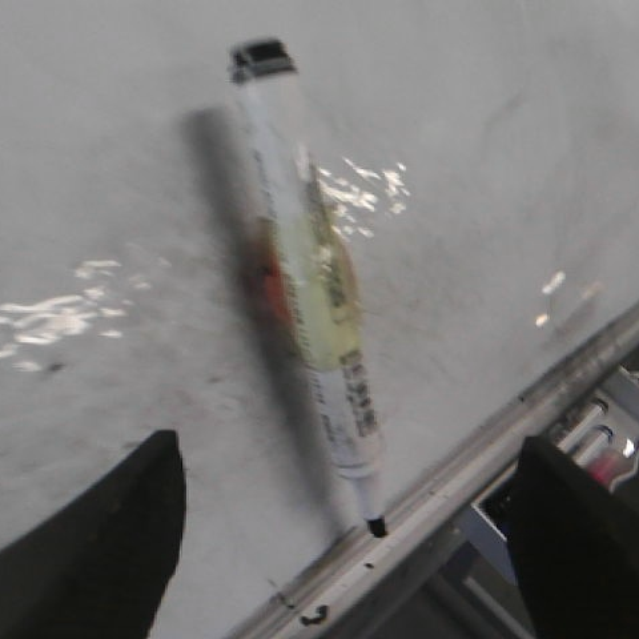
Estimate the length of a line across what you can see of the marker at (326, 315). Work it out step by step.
Physical size ≈ 13.5 cm
Endpoints: (253, 42), (385, 534)
Size in the image = √((385 − 253)² + (534 − 42)²) = 509 px
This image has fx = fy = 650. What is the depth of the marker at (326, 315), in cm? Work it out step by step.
Depth = focal length × physical size / size in the image = 650 × 13.5 / 509 = 17.2 cm
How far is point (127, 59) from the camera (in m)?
0.158
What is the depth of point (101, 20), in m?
0.155
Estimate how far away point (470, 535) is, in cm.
40.4
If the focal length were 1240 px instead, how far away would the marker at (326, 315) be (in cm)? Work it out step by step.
Depth = focal length × physical size / size in the image = 1240 × 13.5 / 509 = 32.9 cm
